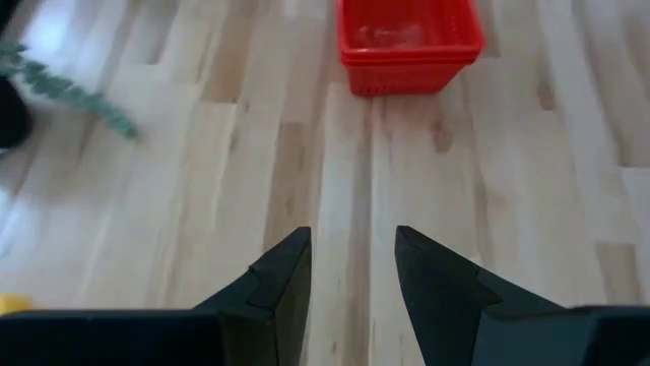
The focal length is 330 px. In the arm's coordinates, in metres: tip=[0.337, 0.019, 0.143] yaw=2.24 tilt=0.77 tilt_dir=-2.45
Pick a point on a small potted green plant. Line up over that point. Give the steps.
Small potted green plant: pixel (21, 69)
Where the gripper would land: (346, 294)
Offset right in the image ≈ -0.277 m
Offset up in the image ≈ 0.182 m
Image right, in the arm's axes = (cos(yaw), sin(yaw)) = (cos(2.24), sin(2.24)) = (-0.620, 0.784)
Image up, in the arm's axes = (-sin(yaw), cos(yaw)) = (-0.784, -0.620)
Move = offset right * image right + offset up * image up = -0.277 * (-0.620, 0.784) + 0.182 * (-0.784, -0.620) = (0.029, -0.330) m
Target = tip + move = (0.337, 0.019) + (0.029, -0.330) = (0.366, -0.311) m
Distance to move = sqrt(0.029^2 + (-0.330)^2) = 0.331 m
Lined up before the move (within 0.02 m)? 0.331 >= 0.02, so no
